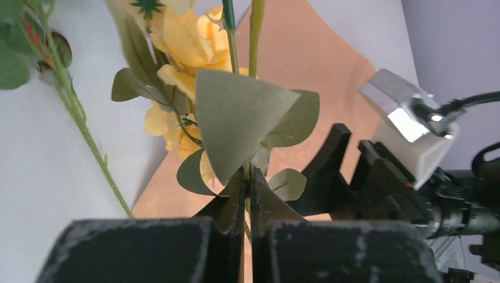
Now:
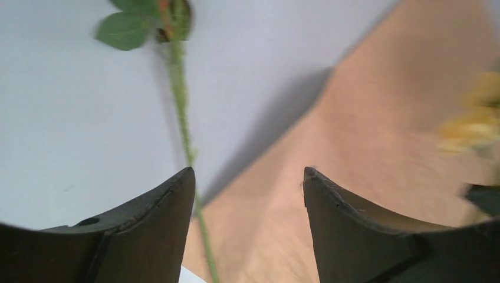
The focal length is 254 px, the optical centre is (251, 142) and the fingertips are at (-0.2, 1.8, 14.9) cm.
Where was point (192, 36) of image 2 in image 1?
[71, 62]
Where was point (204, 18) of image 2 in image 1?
[78, 46]
